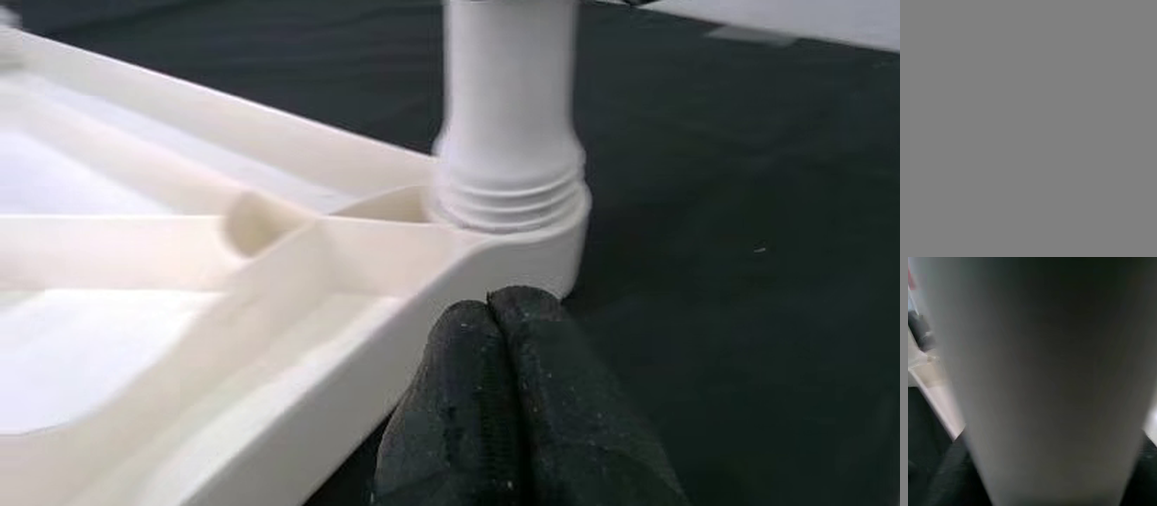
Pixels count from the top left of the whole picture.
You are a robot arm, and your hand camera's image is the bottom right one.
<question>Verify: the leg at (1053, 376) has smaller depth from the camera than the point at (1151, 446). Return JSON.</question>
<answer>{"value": true}</answer>
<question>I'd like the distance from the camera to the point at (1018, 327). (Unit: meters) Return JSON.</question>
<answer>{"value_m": 0.043}</answer>
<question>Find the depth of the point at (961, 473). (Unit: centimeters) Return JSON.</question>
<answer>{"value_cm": 6.3}</answer>
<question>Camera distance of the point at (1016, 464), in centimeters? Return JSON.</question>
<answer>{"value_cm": 6.2}</answer>
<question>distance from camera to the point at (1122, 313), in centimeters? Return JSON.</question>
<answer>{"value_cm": 4.1}</answer>
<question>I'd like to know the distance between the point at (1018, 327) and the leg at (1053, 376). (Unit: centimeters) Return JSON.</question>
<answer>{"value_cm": 1.3}</answer>
